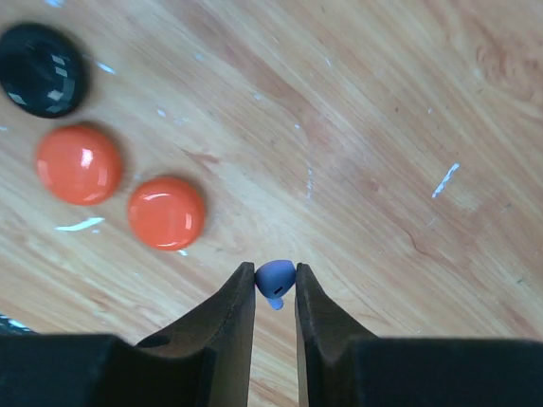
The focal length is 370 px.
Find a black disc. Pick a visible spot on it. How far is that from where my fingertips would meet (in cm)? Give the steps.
Where the fingertips would meet: pixel (275, 274), depth ≈ 14.9 cm
Black disc: pixel (41, 66), depth ≈ 19.2 cm
Forward = object depth - fingertip depth = 19.2 - 14.9 = 4.3 cm
Right of the fingertips ≈ -12.5 cm
Down from the fingertips ≈ -10.3 cm
Straight-line distance = √(forward² + right² + down²) = √(4.3² + (-12.5)² + (-10.3)²) = 16.8 cm
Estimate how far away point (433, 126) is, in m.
0.229
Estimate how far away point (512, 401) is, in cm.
3.1
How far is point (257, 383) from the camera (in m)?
0.319
